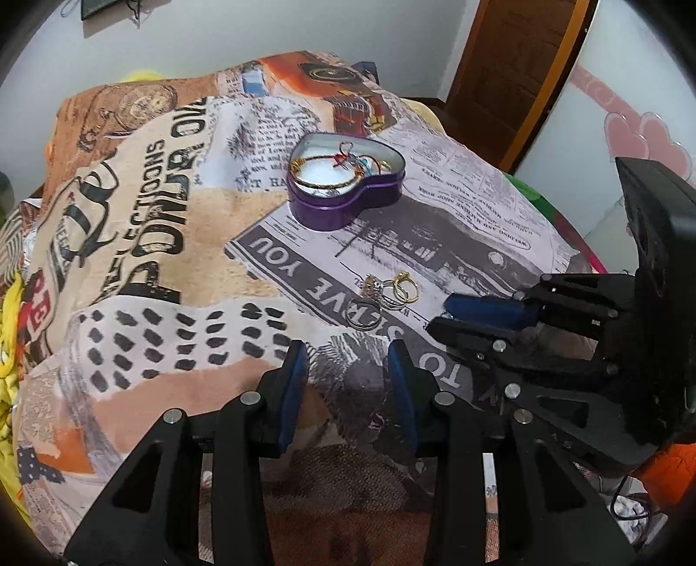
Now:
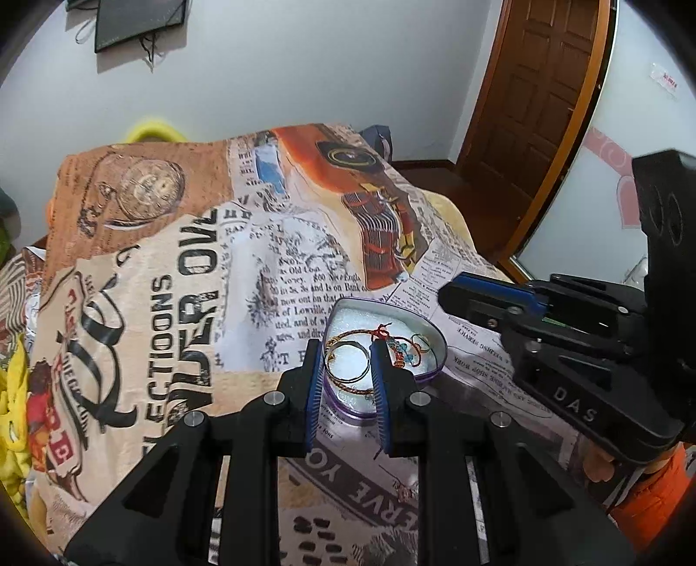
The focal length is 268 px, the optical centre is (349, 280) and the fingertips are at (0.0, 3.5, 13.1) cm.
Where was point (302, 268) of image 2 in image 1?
[278, 125]
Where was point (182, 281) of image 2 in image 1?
[173, 141]
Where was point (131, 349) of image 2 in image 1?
[121, 196]
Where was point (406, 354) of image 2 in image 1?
[367, 168]
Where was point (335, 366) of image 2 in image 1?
[301, 175]
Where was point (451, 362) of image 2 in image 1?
[415, 190]
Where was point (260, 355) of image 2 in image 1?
[235, 178]
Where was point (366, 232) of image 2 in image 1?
[337, 107]
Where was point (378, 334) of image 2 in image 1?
[341, 155]
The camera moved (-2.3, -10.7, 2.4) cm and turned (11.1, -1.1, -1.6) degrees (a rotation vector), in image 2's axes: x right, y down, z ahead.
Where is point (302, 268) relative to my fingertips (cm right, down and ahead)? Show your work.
Same point in image 1: (278, 125)
Lens distortion: too large to triangulate
Estimated depth ≈ 25.3 cm
Right of the camera = (x - centre x) · depth / focal length = (302 - 349) · 25.3 / 268 = -4.4 cm
Down from the camera = (y - centre y) · depth / focal length = (268 - 280) · 25.3 / 268 = -1.1 cm
From the fingertips = (right, down, depth) - fingertips = (-4.4, -1.1, 25.3) - (0.0, 3.5, 13.1) = (-4.4, -4.6, 12.2) cm
Would the fingertips close on that exact spot? no
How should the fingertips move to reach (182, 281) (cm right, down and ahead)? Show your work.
Same point in image 1: (173, 141)
Lens distortion: too large to triangulate
Estimated depth ≈ 21.0 cm
Right of the camera ≈ -15.2 cm
Down from the camera ≈ 0.1 cm
From the fingertips = (right, down, depth) - fingertips = (-15.2, 0.1, 21.0) - (0.0, 3.5, 13.1) = (-15.2, -3.4, 7.9) cm
Would the fingertips close on that exact spot? no
